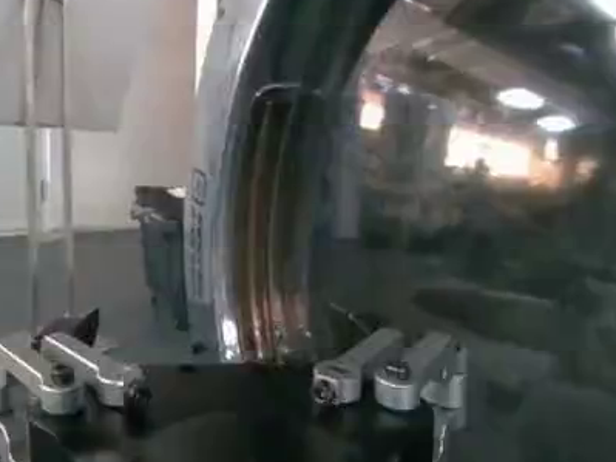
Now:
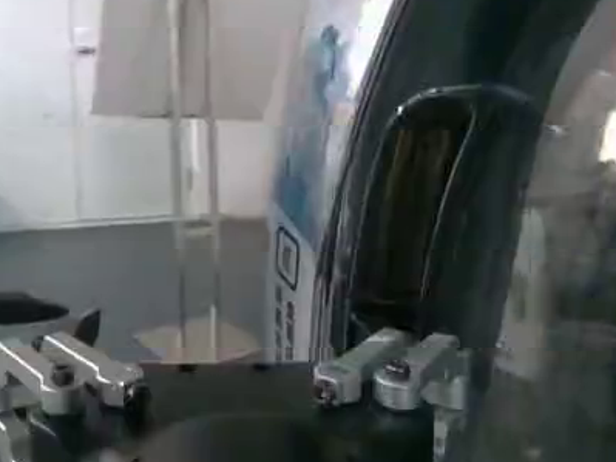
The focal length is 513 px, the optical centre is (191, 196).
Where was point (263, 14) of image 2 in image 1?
[115, 34]
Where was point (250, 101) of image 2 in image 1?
[105, 113]
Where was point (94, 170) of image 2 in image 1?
out of view
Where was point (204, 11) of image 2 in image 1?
[59, 26]
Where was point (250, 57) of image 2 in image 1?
[103, 73]
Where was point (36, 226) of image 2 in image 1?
out of view
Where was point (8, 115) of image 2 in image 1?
out of view
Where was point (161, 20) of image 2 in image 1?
[16, 31]
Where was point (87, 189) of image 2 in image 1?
out of view
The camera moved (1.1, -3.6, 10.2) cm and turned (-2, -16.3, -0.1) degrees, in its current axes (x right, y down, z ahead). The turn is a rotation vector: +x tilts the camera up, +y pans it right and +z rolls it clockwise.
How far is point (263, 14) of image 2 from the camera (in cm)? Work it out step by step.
In image 1: (115, 34)
Lens distortion: small
Corrected for the turn = (115, 34) rotated by (2, 16.3, 0.1) degrees = (262, 14)
Shift in x = 262 − 263 = -1 px, too small to triangulate
Depth ≈ 147.9 cm
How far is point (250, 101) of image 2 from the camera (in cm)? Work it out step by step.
In image 1: (105, 113)
Lens distortion: small
Corrected for the turn = (105, 113) rotated by (2, 16.3, 0.1) degrees = (252, 95)
Shift in y = 95 − 101 = -6 px, too small to triangulate
Depth ≈ 156.5 cm
